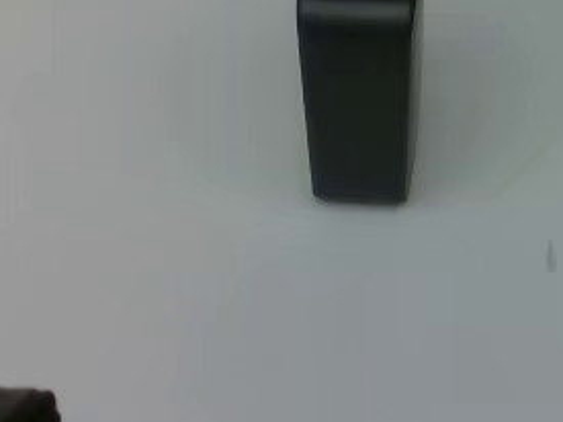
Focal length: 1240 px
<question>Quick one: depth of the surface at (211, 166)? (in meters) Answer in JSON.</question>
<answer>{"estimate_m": 0.448}</answer>
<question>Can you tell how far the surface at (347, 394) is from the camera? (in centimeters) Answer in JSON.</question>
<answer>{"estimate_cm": 39.8}</answer>
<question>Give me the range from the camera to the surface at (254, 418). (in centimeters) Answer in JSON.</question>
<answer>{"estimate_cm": 39.6}</answer>
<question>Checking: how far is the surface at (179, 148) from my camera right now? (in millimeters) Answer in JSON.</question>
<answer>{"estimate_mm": 453}</answer>
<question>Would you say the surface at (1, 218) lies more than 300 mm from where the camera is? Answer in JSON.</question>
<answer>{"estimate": true}</answer>
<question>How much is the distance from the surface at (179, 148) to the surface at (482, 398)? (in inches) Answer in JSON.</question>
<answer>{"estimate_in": 5.6}</answer>
